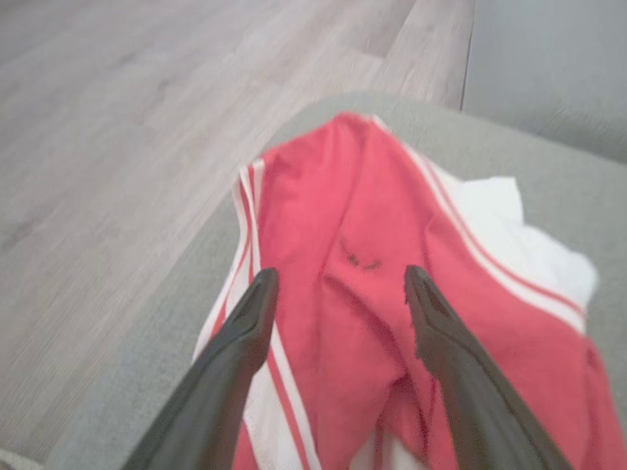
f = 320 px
In three-dimensional space, how far apart are the spot at (x=557, y=229) and the spot at (x=336, y=32)? Roughly is fine.

Straight line: 40 in.

In three-dimensional space, how far apart are the spot at (x=448, y=146) and the spot at (x=427, y=25)? Roughly is fine.

Straight line: 43 in.

In three-dimensional space, how far apart are the spot at (x=246, y=123) and the spot at (x=84, y=423)? Roughly is fine.

Straight line: 28 in.

How far off is the spot at (x=336, y=32) from whoever took this picture? Roughly is fine.

About 39 in.

Depth ordering question: the spot at (x=84, y=423) in front of the spot at (x=448, y=146) relative to the camera?

Yes

Is the spot at (x=246, y=123) further away from the camera than the spot at (x=557, y=229)?

Yes

Would the spot at (x=592, y=194) be farther from the viewpoint than the spot at (x=427, y=25)?

No

